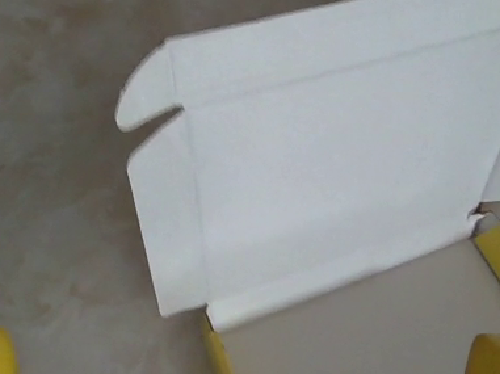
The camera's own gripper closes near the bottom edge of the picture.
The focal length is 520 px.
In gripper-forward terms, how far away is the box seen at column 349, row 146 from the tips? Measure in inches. That'd be 6.3 inches.
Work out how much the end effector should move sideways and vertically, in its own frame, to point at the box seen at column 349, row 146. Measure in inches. Move 2.1 inches to the right and 1.1 inches down.
